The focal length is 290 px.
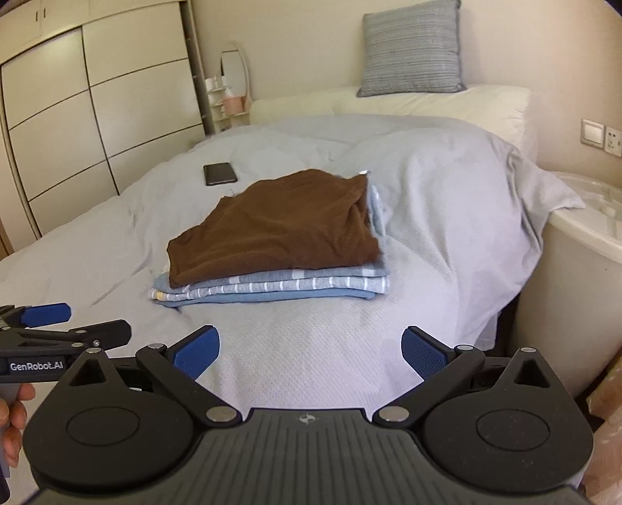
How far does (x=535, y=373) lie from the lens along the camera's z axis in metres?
0.06

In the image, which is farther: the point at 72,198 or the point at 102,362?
the point at 72,198

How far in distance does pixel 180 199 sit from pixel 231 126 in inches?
68.06

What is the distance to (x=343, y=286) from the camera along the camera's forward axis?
304 mm

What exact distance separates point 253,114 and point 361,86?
2.763ft

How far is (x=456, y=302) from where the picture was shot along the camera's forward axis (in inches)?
13.76

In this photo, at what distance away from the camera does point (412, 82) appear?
0.78 meters

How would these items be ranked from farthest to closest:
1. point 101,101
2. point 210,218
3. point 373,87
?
point 101,101
point 373,87
point 210,218

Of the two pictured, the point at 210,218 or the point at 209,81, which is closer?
the point at 210,218

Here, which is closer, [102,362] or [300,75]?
[102,362]

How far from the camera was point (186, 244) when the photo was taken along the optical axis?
40.0cm

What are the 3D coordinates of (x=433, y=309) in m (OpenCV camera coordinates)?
(0.148, 0.054, 0.325)

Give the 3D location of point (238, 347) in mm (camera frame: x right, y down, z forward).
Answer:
(-71, 81, 264)

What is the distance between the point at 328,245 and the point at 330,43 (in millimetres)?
1300

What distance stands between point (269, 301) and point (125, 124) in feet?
7.79

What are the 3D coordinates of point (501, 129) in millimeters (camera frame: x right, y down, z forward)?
(541, -384, 614)

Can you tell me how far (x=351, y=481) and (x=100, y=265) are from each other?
732mm

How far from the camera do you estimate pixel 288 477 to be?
0.128ft

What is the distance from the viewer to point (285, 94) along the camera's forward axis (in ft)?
4.85

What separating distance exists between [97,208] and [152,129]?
123.7 cm

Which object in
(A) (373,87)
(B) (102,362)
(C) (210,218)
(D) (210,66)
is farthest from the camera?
(D) (210,66)

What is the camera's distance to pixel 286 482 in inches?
1.49

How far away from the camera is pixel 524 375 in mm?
69
